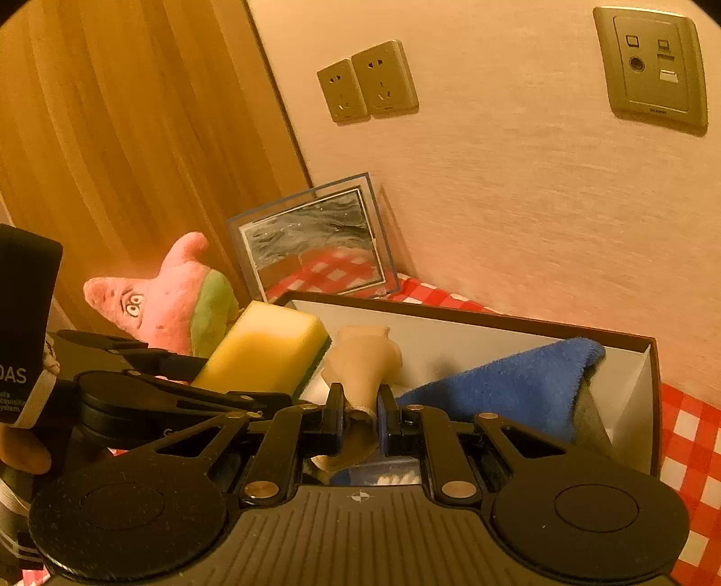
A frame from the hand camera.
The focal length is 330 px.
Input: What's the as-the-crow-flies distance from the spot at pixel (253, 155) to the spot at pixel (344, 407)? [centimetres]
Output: 53.1 cm.
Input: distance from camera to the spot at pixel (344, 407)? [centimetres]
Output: 11.2 cm.
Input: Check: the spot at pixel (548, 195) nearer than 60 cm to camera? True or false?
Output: True.
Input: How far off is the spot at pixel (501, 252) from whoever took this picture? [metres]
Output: 0.353 m.
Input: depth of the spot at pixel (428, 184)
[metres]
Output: 0.383 m.
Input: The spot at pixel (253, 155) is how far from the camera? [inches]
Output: 20.1 in.
